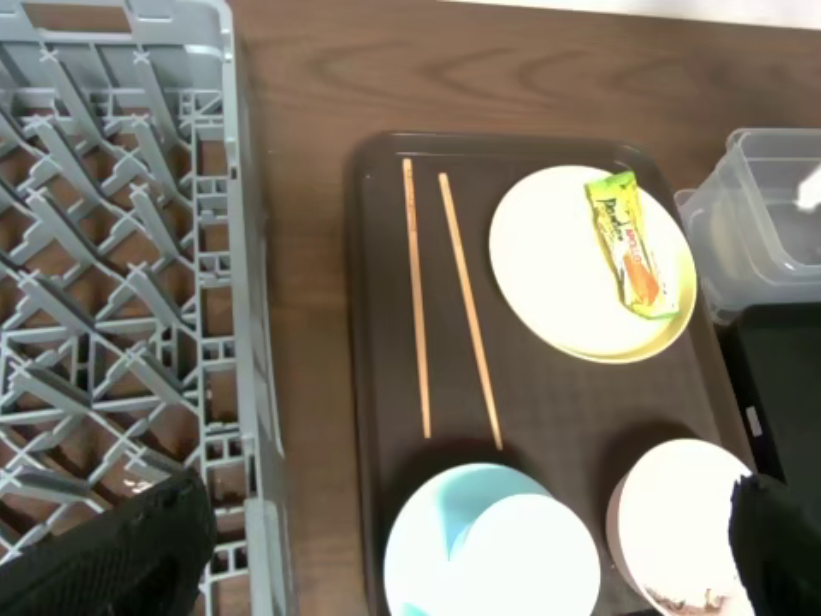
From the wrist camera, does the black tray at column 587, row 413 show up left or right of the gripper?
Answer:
right
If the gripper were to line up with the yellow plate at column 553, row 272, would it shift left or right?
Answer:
right
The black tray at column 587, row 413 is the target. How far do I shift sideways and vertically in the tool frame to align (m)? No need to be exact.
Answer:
0.09 right; 0.19 down
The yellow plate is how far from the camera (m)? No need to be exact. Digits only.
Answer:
0.47
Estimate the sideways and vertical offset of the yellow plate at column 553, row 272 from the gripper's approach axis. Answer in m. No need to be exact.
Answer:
0.07 right; 0.11 down
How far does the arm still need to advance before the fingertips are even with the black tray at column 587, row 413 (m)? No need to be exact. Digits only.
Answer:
0.28
